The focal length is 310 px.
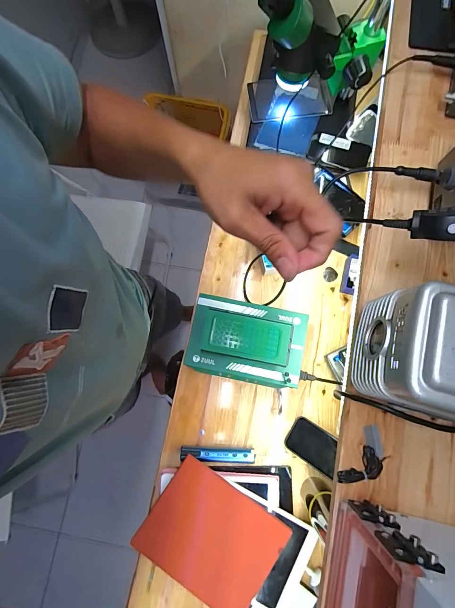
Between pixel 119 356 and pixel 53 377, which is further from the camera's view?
pixel 119 356

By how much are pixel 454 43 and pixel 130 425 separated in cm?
145.1

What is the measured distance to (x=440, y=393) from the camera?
255 mm

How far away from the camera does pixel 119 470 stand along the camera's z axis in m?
1.281

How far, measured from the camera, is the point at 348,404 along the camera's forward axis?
1.335 ft

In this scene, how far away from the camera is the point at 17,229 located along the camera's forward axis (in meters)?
0.208

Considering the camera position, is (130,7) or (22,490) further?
(130,7)

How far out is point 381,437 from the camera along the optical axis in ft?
1.296

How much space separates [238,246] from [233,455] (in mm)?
459

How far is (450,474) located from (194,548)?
0.460 m

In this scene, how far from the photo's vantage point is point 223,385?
0.696 meters

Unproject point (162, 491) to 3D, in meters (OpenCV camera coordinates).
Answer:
(-0.130, 0.373, 0.625)

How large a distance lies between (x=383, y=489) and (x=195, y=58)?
122.2 centimetres

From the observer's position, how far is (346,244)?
2.469 ft

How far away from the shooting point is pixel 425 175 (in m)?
0.426

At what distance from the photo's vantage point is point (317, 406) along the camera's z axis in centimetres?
68.1

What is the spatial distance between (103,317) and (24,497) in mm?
1284

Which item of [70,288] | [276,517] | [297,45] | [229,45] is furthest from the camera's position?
[229,45]

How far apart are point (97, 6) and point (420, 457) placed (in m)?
1.948

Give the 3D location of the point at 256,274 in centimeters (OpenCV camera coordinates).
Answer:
(6.8, -6.9, 73.5)

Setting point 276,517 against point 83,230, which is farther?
point 276,517

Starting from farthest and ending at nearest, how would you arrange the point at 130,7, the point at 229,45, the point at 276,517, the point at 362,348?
the point at 130,7
the point at 229,45
the point at 276,517
the point at 362,348

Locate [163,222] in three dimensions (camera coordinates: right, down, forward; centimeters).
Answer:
(-29.2, -36.9, 142.6)
